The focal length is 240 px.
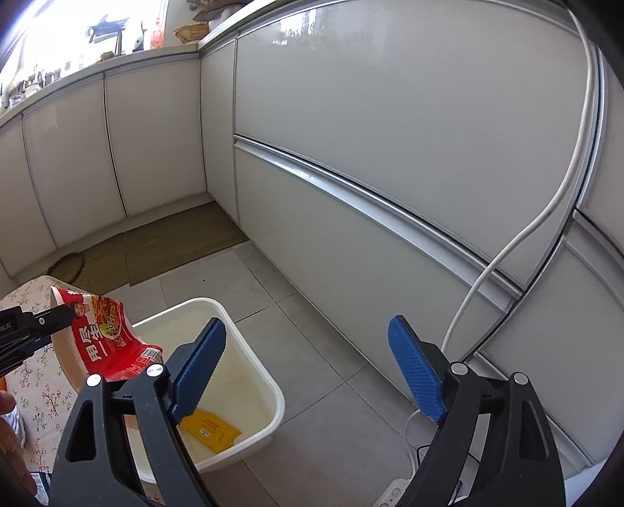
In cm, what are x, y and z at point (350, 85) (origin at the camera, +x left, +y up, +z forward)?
(-6.0, 23.8, 26.7)

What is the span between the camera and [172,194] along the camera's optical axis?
934 mm

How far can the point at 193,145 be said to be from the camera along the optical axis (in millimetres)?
868

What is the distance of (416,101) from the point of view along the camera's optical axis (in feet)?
0.69

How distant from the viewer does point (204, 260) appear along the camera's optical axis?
2.617 feet

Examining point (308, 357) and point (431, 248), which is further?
point (308, 357)

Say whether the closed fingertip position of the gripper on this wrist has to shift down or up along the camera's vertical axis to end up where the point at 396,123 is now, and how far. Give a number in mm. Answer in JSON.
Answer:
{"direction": "up", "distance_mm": 198}

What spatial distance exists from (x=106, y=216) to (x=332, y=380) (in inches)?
42.01

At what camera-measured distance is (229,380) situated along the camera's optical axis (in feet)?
1.52

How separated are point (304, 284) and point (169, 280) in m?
0.47

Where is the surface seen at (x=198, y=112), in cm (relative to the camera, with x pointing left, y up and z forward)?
(45.2, 60.5, 79.4)

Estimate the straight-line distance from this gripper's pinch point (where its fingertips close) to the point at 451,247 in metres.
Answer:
0.21

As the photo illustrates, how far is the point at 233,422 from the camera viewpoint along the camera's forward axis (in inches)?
14.83

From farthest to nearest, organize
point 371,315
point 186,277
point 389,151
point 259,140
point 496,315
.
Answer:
1. point 186,277
2. point 259,140
3. point 371,315
4. point 389,151
5. point 496,315

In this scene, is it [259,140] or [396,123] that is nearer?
[396,123]

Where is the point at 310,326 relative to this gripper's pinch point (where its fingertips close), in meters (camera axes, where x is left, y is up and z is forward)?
(-0.008, -0.147, 0.499)

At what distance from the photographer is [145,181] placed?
815mm

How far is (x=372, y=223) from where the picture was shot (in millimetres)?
337

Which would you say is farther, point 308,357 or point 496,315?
point 308,357

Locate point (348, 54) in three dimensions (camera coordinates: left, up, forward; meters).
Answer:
(-0.057, 0.283, 0.242)

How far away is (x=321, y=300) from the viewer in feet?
1.75

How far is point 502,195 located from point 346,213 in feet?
0.78

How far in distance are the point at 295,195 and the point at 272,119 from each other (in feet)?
0.57

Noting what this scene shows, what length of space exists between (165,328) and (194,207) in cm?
89.5

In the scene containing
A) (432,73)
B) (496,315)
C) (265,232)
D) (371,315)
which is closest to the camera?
(432,73)

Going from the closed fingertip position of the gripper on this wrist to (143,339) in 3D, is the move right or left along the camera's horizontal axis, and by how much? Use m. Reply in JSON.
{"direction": "left", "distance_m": 0.250}

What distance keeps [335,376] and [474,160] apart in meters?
0.52
